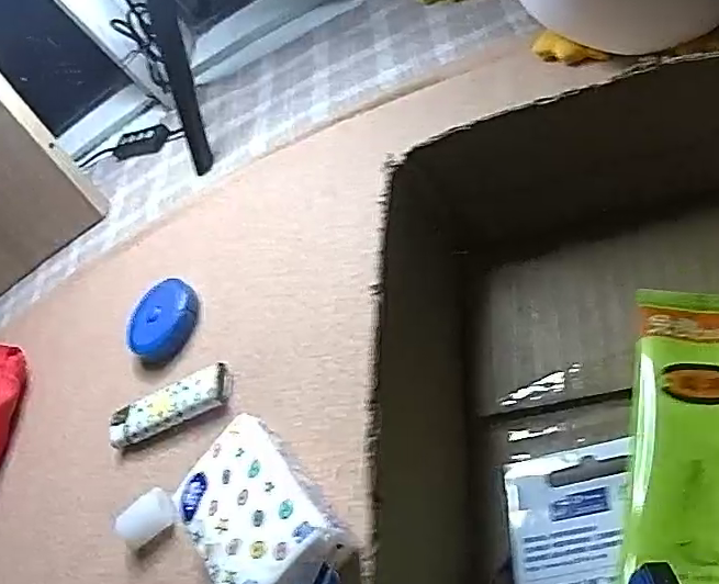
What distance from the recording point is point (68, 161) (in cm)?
50.9

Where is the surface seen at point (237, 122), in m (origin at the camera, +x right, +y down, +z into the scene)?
(-0.093, -0.127, 0.491)

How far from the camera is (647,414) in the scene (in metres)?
0.196

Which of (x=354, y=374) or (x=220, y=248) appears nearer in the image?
(x=354, y=374)

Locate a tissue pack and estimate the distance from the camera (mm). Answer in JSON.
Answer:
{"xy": [257, 508], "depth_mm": 247}

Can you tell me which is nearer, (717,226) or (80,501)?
(717,226)

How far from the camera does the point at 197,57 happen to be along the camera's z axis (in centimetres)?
56.6

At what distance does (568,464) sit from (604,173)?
113 millimetres

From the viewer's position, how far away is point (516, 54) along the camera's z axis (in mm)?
363

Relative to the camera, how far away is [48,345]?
1.548 feet

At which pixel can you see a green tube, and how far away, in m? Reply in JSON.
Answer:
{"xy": [697, 434], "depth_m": 0.181}

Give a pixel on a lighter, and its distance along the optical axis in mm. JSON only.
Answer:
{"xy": [171, 411], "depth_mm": 335}

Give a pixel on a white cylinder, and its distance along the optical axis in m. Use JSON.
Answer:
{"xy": [144, 517], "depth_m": 0.305}

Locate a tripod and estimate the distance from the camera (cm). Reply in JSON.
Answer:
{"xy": [180, 80], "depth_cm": 44.9}

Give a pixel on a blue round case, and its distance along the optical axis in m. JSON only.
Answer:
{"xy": [163, 321], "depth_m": 0.374}

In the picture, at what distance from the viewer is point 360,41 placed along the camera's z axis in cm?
46.5

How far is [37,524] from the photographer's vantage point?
0.374 meters

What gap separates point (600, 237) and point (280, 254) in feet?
0.584

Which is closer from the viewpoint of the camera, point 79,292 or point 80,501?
point 80,501

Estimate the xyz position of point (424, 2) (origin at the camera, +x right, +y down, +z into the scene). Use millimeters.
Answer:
(38, -206, 449)

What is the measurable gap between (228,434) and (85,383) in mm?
187

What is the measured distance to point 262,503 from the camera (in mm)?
247

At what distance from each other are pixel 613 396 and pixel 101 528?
0.275 m
